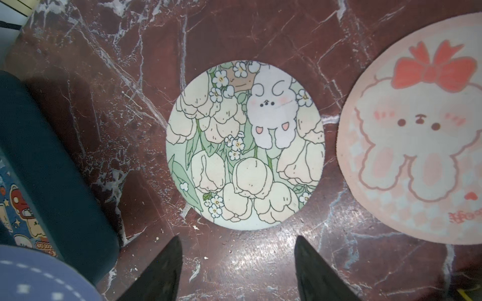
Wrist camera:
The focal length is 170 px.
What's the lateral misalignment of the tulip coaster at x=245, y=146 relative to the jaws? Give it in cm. About 0.8 cm to the right.
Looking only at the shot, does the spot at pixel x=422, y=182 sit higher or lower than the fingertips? The spot at pixel x=422, y=182 is higher in the shot.
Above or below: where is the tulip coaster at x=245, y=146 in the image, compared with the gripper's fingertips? The tulip coaster at x=245, y=146 appears above the gripper's fingertips in the image.
